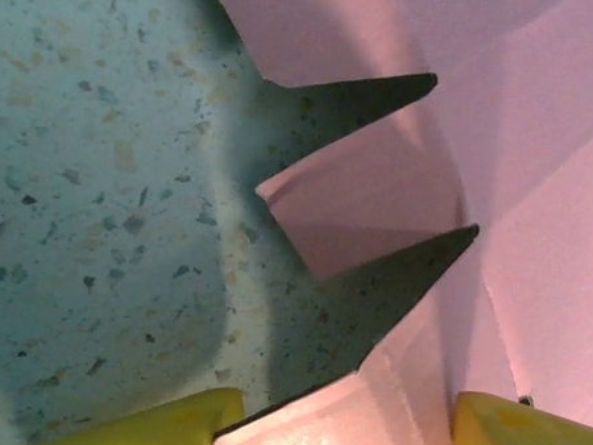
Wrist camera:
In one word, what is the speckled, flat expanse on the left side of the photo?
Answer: Surface
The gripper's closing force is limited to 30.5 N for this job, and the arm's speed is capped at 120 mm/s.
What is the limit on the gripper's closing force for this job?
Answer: The gripper's closing force is limited to 30.5 N.
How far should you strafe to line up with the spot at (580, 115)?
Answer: 4.8 cm to the right.
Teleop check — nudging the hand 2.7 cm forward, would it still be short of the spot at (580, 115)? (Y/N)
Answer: Y.
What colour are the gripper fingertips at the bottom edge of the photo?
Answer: The gripper fingertips are yellow.
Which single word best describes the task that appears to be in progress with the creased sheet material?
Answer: Folding
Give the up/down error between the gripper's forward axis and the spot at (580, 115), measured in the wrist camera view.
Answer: 4.6 cm up.
